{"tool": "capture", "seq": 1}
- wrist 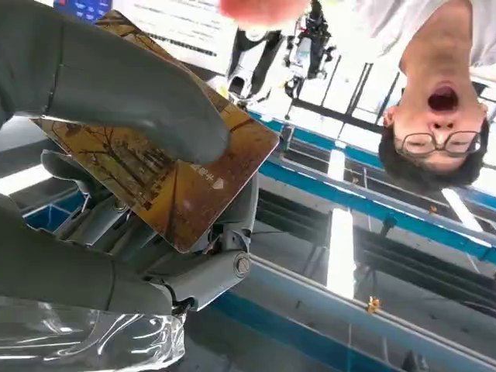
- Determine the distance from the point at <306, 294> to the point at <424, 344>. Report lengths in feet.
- 2.7 feet.
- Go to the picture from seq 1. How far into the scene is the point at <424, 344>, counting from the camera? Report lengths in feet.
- 7.7 feet.
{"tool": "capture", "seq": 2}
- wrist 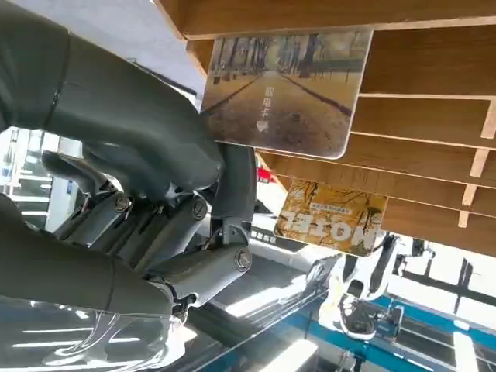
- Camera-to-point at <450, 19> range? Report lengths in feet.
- 0.3 feet.
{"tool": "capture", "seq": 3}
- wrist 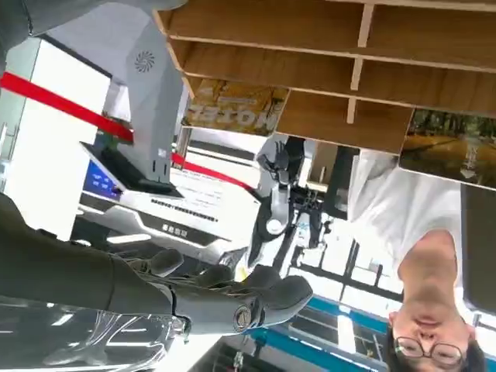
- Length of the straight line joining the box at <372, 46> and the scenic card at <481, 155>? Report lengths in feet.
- 0.2 feet.
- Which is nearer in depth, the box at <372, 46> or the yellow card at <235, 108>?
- The box.
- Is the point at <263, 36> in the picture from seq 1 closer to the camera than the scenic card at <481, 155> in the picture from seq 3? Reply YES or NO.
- NO.
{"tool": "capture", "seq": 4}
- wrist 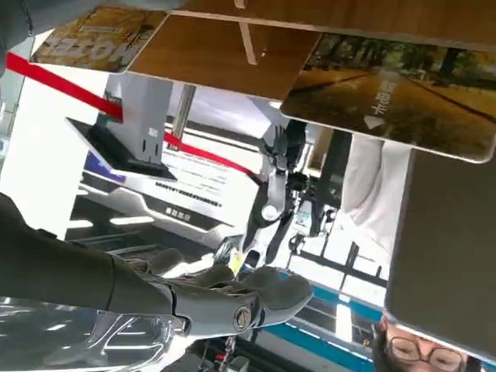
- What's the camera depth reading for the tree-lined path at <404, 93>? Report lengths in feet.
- 0.3 feet.
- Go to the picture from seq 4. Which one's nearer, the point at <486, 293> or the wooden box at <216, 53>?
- The point at <486, 293>.
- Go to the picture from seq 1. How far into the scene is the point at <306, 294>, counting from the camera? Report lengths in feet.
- 8.1 feet.
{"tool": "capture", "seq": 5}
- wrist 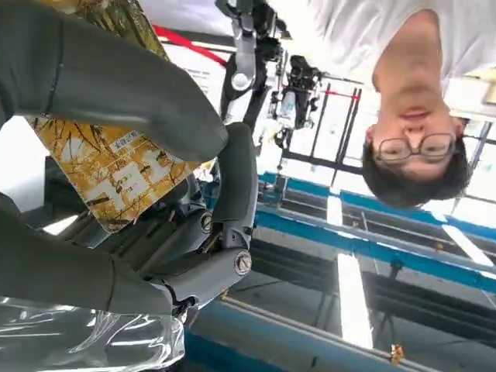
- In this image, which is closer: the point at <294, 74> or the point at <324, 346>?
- The point at <324, 346>.
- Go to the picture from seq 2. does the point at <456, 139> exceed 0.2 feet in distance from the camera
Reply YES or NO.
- YES.
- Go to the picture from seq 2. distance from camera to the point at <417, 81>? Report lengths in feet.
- 0.4 feet.
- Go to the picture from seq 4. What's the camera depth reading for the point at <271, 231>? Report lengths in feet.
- 6.3 feet.
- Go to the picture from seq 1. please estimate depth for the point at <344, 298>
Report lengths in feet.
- 8.1 feet.
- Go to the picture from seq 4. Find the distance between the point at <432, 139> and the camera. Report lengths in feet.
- 0.3 feet.
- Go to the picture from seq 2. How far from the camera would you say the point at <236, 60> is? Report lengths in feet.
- 0.4 feet.
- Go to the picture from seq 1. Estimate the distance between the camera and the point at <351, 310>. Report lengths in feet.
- 8.0 feet.
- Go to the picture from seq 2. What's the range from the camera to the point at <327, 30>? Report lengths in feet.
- 0.3 feet.
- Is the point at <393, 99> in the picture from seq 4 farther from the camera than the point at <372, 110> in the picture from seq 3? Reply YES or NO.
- NO.
